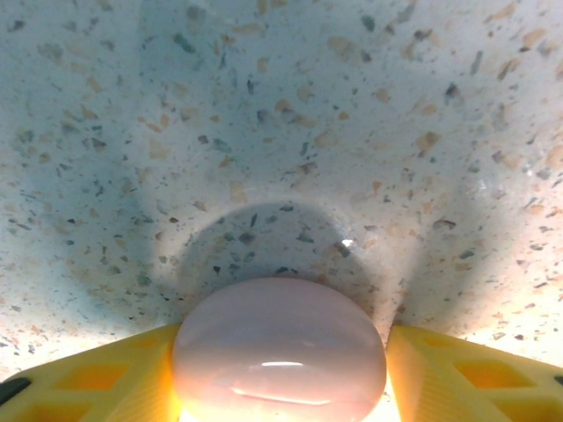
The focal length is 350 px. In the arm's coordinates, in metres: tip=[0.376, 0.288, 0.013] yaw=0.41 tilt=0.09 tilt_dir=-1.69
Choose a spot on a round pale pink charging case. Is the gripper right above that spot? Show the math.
Round pale pink charging case: at (273, 349)
Spot straight below the gripper: (287, 342)
Gap right in the picture: about -0.002 m
Gap up in the picture: about 0.018 m, after correcting for the viewing angle (in raw pixels, the point is below the landing spot)
Picture right, in the arm's axes = (cos(yaw), sin(yaw)) = (cos(0.41), sin(0.41)) = (0.917, 0.399)
Picture up, in the arm's axes = (-sin(yaw), cos(yaw)) = (-0.399, 0.917)
Move = gap right * picture right + gap up * picture up = -0.002 * (0.917, 0.399) + 0.018 * (-0.399, 0.917) = (-0.009, 0.016) m
Target = tip + move = (0.376, 0.288) + (-0.009, 0.016) = (0.367, 0.304) m
Length of the move = sqrt((-0.009)^2 + 0.016^2) = 0.018 m
Lined up (within 0.02 m)? 0.018 < 0.02, so yes
